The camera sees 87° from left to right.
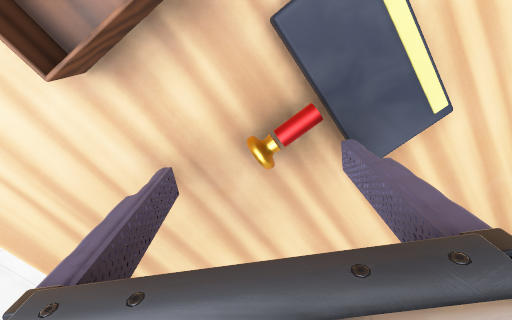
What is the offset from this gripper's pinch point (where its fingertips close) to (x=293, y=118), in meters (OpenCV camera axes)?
(0.026, -0.037, -0.012)

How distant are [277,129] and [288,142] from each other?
1.3 centimetres

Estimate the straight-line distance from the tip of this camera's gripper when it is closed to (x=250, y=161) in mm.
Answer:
25

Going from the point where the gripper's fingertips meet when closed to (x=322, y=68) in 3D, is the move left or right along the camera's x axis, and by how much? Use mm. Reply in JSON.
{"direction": "right", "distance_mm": 45}

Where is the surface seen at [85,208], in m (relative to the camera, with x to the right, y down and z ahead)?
(-0.149, 0.042, 0.235)

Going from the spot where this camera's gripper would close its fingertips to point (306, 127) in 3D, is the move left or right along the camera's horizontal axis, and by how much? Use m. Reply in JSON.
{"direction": "right", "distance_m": 0.035}

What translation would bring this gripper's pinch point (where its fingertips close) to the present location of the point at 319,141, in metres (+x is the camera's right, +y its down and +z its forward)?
(0.053, -0.022, 0.023)

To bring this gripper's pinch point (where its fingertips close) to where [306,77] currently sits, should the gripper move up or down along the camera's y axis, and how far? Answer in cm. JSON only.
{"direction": "up", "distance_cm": 6.8}

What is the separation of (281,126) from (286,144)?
14mm

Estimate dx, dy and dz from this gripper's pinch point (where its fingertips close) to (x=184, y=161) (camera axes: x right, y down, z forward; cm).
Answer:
(-6.1, -0.5, 1.8)

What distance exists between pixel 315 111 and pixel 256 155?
52 mm

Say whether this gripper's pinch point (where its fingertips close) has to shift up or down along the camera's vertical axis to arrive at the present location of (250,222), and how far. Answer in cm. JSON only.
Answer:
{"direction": "down", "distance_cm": 5.3}

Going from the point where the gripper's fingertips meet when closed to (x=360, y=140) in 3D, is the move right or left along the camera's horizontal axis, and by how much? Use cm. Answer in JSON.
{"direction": "right", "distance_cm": 8.2}

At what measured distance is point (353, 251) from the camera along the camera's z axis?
7.4cm

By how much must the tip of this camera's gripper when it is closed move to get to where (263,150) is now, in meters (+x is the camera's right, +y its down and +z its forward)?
(0.004, -0.013, -0.012)

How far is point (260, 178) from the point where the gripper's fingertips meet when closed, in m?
0.033

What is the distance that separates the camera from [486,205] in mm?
279

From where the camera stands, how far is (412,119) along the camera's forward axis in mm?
211

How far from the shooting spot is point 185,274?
0.077m

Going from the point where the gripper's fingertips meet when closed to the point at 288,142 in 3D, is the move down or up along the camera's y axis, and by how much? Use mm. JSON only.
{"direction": "up", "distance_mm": 19}
